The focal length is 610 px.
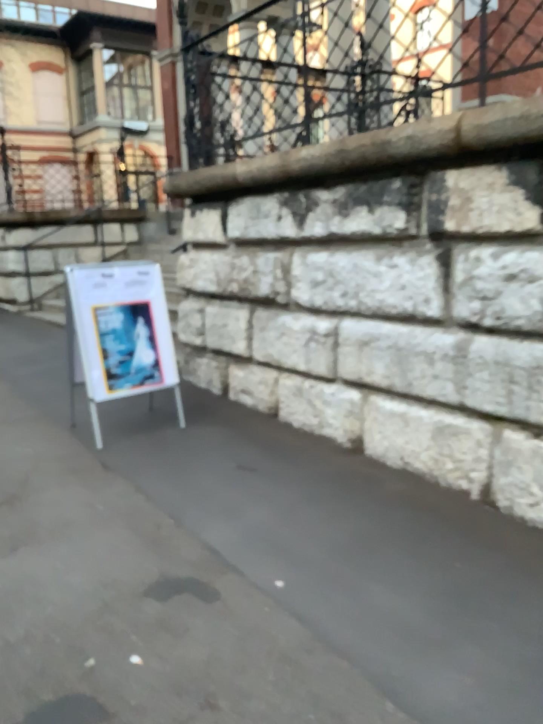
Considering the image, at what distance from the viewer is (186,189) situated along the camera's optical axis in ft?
16.3

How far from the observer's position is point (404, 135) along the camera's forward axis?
3.16 metres

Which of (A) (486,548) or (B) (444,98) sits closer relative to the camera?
(A) (486,548)

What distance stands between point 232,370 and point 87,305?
132cm

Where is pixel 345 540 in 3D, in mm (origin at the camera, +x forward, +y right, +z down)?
(2770, 339, 844)

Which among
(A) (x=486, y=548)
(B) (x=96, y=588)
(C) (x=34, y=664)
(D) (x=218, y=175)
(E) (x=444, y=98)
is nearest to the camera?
(C) (x=34, y=664)

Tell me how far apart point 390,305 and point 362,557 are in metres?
1.47

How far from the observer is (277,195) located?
4320 mm

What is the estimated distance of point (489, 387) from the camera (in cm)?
301

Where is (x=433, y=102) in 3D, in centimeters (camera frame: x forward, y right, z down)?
(321, 85, -132)

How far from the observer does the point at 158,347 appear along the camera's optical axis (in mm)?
4250

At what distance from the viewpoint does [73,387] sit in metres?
4.34

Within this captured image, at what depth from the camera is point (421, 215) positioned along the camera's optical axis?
131 inches

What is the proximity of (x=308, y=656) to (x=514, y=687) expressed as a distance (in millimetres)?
653

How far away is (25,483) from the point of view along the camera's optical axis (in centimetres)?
345

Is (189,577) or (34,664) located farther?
(189,577)

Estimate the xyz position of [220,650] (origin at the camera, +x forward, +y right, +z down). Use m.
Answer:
(2.09, -0.17, 1.02)

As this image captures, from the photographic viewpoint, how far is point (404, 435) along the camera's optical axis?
3.49 metres

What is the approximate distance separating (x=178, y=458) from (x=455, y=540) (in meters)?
1.75

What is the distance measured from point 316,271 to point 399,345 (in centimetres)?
84

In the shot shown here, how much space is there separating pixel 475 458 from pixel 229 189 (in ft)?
8.97

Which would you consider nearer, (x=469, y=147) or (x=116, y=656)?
(x=116, y=656)

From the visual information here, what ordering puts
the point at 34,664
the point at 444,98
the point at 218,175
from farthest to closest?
the point at 218,175 > the point at 444,98 > the point at 34,664
